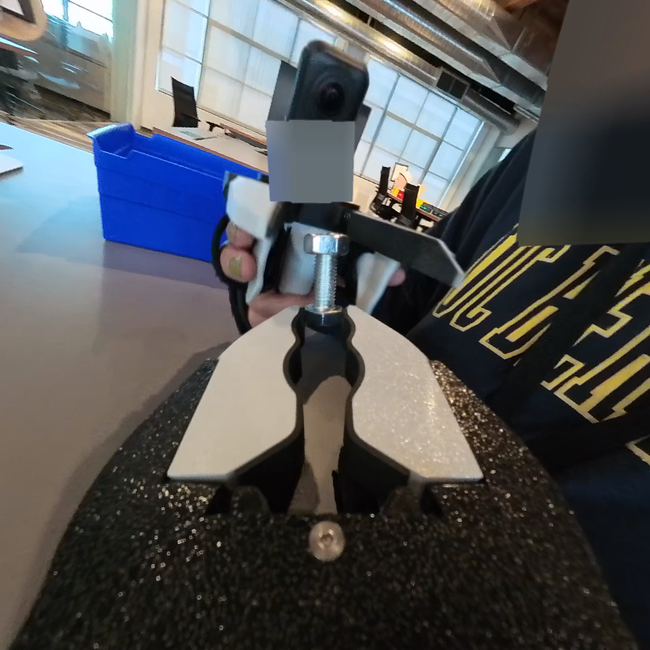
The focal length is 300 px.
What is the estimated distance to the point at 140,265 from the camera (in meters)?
0.33

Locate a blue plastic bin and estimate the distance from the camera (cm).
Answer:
(158, 188), 32.2 cm

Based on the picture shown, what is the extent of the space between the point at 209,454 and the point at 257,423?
13mm

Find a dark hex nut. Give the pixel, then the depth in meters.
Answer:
(324,318), 0.129 meters

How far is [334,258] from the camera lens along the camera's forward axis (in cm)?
12.6

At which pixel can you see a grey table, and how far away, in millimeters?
[60,282], 256 millimeters

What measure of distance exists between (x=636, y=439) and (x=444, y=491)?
135 millimetres

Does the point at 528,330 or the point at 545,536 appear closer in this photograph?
the point at 545,536

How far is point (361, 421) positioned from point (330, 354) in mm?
244

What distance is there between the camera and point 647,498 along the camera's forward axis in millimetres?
122

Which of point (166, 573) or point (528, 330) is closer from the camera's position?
point (166, 573)

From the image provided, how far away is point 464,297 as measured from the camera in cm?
24.2

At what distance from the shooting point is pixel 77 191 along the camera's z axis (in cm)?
43.7

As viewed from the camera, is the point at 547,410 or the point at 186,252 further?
the point at 186,252

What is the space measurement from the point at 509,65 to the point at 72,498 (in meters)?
5.92

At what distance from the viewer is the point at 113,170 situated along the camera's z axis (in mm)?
300

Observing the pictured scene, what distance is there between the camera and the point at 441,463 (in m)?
0.07

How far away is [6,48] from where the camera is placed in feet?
6.35

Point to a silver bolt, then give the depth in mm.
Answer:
[325,278], 127 mm

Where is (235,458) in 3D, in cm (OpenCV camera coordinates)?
(-2.0, 2.9, 6.6)

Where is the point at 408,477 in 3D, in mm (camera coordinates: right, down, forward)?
(18, 32, 63)
